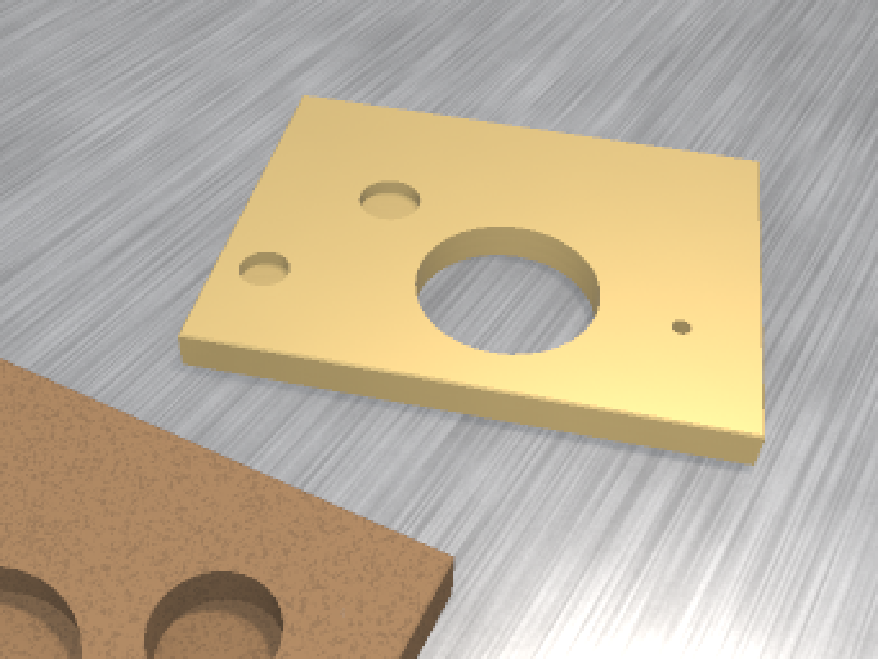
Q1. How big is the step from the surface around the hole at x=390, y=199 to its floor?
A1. 0.004 m

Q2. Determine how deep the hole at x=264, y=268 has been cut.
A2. 0.003 m

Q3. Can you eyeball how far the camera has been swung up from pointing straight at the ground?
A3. 44 degrees

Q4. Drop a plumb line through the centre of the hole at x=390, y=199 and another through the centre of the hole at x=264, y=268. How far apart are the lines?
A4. 0.037 m

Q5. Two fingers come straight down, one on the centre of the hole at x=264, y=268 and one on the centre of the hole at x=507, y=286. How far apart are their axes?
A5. 0.054 m

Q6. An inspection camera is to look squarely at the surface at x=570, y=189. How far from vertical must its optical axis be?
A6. 0 degrees

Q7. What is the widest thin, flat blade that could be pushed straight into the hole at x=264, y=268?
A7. 0.011 m

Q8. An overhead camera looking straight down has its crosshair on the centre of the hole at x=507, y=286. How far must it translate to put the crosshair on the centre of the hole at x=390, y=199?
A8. 0.040 m

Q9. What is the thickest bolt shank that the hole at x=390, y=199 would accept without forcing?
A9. 0.015 m

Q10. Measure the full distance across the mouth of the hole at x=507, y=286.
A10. 0.041 m

